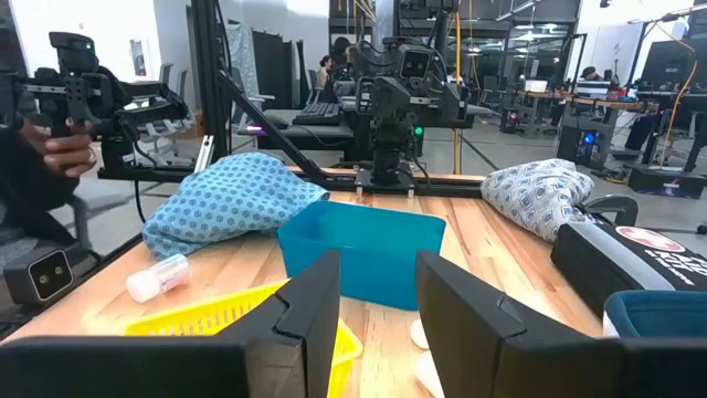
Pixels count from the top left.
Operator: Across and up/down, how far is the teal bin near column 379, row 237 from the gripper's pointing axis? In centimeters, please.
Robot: The in-plane displacement from the gripper axis to the teal bin near column 379, row 237 amounts to 2.8 centimeters to the right and 16.4 centimeters down.
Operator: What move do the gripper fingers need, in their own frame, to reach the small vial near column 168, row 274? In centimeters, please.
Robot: Should be 21.7 centimeters to the left, 16.3 centimeters down and 25.1 centimeters forward.
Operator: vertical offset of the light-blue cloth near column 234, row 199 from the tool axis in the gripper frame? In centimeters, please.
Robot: The TCP, moving up or down in the end effector's frame to center on the light-blue cloth near column 234, row 199, needs to go 11.6 centimeters down.
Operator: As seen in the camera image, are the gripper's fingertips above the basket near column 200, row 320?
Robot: Yes.
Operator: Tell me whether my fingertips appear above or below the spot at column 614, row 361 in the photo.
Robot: In the photo, the fingertips are above the spot at column 614, row 361.
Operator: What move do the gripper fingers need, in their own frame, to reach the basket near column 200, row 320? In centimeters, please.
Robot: Should be 13.7 centimeters to the left, 14.2 centimeters down and 14.8 centimeters forward.
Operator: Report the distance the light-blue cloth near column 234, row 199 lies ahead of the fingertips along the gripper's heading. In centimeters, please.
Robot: 36.7 centimeters or so.
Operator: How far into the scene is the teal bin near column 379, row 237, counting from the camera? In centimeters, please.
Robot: Maybe 49.4 centimeters.
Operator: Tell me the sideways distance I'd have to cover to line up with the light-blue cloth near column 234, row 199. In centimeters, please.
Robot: 17.2 centimeters to the left or so.
